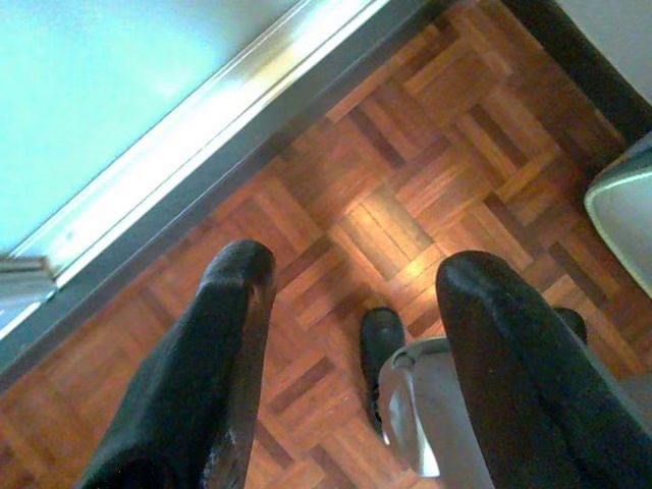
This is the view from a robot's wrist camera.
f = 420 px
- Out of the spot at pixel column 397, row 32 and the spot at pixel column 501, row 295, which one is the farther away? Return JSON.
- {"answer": "spot at pixel column 397, row 32"}
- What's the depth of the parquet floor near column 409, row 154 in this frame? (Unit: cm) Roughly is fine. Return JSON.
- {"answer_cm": 67}
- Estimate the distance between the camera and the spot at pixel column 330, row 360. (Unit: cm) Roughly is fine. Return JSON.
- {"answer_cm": 67}
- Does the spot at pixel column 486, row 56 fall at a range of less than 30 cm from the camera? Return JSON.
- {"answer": false}
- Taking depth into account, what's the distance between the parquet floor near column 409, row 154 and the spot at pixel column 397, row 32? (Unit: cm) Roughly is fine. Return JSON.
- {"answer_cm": 19}
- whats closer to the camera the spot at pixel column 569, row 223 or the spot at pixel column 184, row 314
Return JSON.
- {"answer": "spot at pixel column 184, row 314"}
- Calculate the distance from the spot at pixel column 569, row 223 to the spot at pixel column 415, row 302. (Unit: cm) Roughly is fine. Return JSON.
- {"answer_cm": 28}
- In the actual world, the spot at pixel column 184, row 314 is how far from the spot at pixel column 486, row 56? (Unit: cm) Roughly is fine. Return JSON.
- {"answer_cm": 73}
